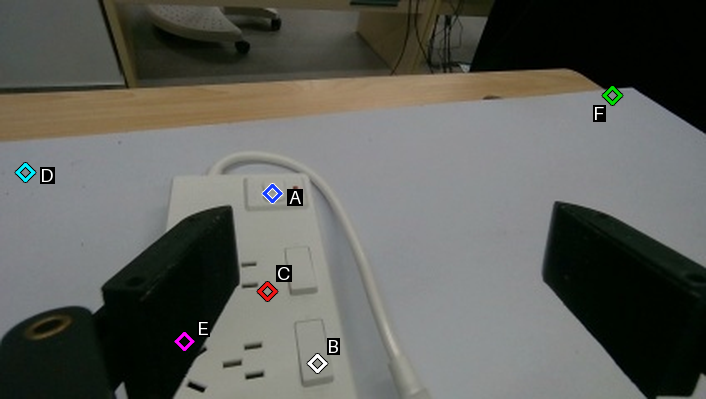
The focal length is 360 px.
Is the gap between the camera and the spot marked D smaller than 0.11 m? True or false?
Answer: False
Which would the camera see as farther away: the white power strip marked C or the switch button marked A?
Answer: The switch button
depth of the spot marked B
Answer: 0.16 m
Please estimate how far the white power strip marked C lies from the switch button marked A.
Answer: 0.07 m
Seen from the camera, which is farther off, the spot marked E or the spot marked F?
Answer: The spot marked F
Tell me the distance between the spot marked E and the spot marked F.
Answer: 0.63 m
